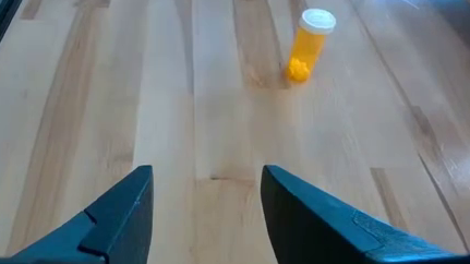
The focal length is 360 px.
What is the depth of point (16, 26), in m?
0.36
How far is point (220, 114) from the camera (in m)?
0.29
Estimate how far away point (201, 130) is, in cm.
28.1
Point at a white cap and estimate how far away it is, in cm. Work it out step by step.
Location: (318, 20)
Edges: (299, 21), (335, 21)
Span in pixels = 335 - 299 = 36 px
Real span ~ 2.7 cm
Depth = focal length * real span / span in pixels = 360 * 2.7 / 36 = 27.0 cm
